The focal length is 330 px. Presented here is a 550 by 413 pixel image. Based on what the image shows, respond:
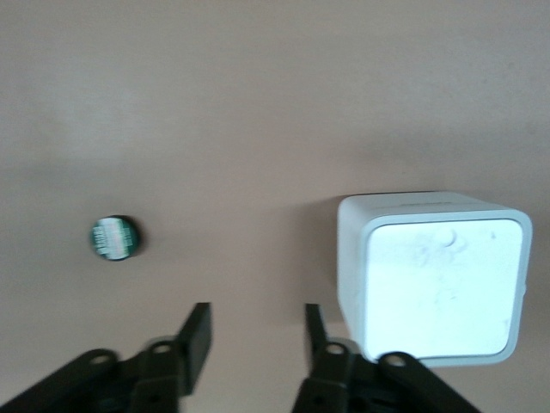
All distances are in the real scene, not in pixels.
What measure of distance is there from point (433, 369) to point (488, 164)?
0.893ft

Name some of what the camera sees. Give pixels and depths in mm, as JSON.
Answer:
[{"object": "dark disc", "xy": [113, 237], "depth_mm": 374}]

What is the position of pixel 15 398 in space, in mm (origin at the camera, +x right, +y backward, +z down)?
(-71, -90, 51)

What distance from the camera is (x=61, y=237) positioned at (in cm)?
39.2

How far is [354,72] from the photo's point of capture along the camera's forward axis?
0.353m

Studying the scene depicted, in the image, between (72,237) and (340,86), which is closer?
(340,86)

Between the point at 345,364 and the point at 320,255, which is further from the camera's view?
the point at 320,255

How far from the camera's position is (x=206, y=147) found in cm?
36.9

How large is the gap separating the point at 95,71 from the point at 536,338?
0.621m

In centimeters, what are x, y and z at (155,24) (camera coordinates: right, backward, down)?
(-12.6, -33.9, -19.1)

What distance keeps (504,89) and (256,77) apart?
10.59 inches

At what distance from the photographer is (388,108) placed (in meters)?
0.362

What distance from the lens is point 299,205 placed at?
38.5 cm

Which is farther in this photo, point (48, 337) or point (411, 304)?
point (48, 337)

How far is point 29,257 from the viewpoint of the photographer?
0.397 metres

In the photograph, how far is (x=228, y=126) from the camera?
36.4 cm

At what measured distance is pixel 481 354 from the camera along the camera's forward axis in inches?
11.30

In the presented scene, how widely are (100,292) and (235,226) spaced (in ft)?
0.623
